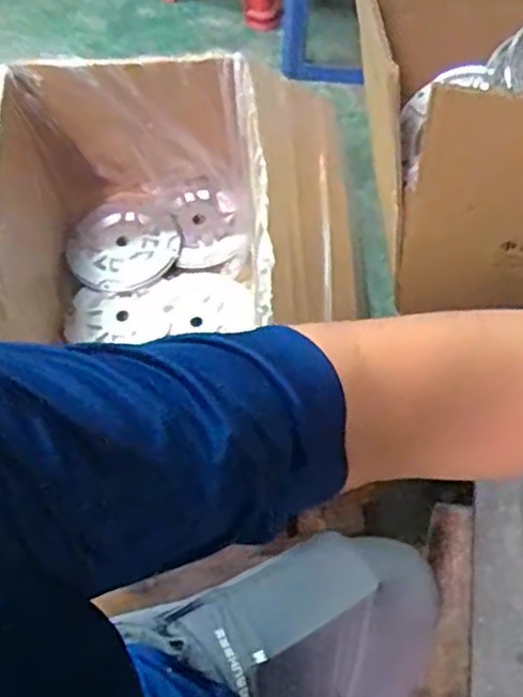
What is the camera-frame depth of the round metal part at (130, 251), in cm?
91.6
